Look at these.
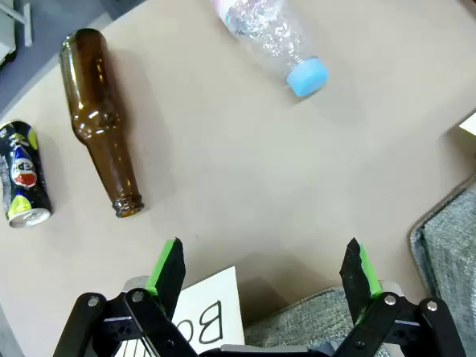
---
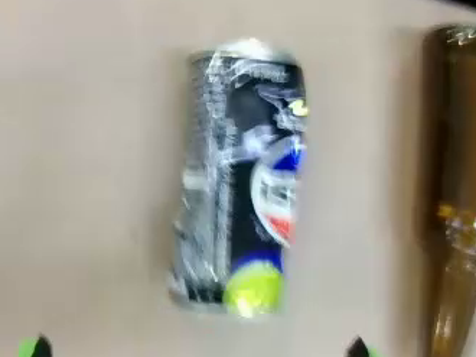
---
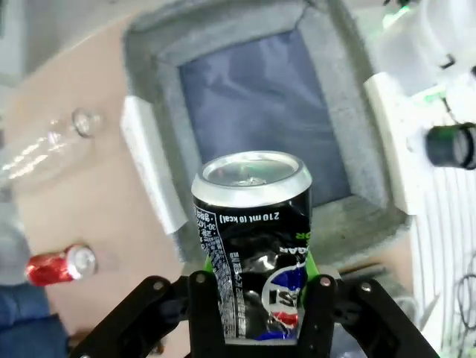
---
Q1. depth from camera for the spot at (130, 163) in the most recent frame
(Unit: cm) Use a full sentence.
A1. Along the camera's viewing axis, the spot at (130, 163) in the most recent frame is 32.1 cm out.

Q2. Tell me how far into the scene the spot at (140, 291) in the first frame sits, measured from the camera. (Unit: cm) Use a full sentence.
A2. The spot at (140, 291) in the first frame has a depth from the camera of 9.8 cm.

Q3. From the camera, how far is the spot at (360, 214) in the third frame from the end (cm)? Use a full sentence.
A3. The camera's distance to the spot at (360, 214) in the third frame from the end comes out to 22.4 cm.

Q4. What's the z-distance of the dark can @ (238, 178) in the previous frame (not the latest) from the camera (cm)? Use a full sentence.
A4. Relative to the camera, the dark can @ (238, 178) in the previous frame (not the latest) sits at a depth of 24.0 cm.

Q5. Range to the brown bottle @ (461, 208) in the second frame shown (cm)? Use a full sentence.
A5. The camera depth at the brown bottle @ (461, 208) in the second frame shown is 30.0 cm.

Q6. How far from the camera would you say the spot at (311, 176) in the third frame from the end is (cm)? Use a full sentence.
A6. The camera depth at the spot at (311, 176) in the third frame from the end is 23.2 cm.

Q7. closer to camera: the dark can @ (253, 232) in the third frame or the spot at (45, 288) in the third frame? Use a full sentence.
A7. The nearer to the camera, of the dark can @ (253, 232) in the third frame and the spot at (45, 288) in the third frame, is the dark can @ (253, 232) in the third frame.

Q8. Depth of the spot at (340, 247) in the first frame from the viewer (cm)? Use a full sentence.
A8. The distance from the camera to the spot at (340, 247) in the first frame is 22.5 cm.

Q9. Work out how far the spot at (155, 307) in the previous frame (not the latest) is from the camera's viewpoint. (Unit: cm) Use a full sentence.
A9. The spot at (155, 307) in the previous frame (not the latest) sits 25.2 cm from the camera.

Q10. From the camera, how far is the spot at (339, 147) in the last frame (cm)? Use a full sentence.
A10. From where the picture was taken, the spot at (339, 147) in the last frame is about 32.4 cm away.

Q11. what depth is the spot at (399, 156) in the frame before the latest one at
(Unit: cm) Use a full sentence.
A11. The distance from the camera to the spot at (399, 156) in the frame before the latest one is 32.2 cm.

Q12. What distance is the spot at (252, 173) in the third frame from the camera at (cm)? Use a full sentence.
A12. From where the picture was taken, the spot at (252, 173) in the third frame is about 11.8 cm away.

